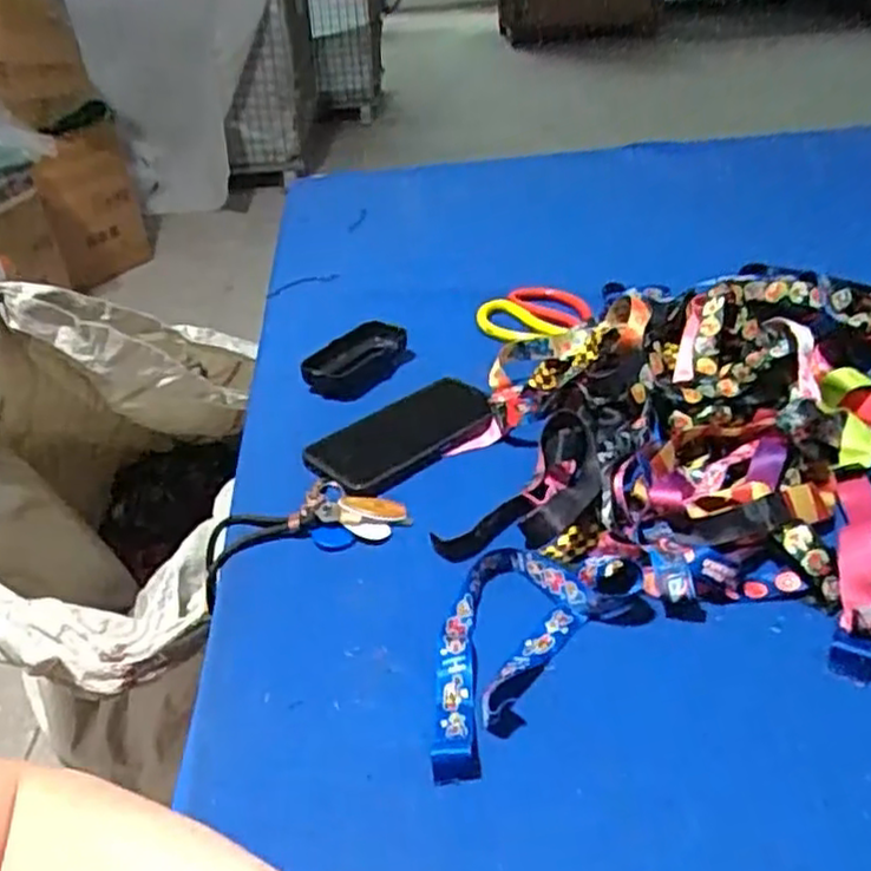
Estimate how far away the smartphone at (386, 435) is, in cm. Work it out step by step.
Edges: (324, 479), (488, 396)
Physical size across the line of sight ≈ 14.7 cm
Size in the image = √((488 − 324)² + (479 − 396)²) = 184 px
Focal length ≈ 810 px
Distance = focal length × physical size ÷ size in the image = 810 × 14.7 ÷ 184 = 64.7 cm
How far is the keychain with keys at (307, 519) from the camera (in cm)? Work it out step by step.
Edges: (206, 591), (405, 505)
Physical size across the line of sight ≈ 15.1 cm
Size in the image = √((405 − 206)² + (591 − 505)²) = 217 px
Distance = focal length × physical size ÷ size in the image = 810 × 15.1 ÷ 217 = 56.4 cm
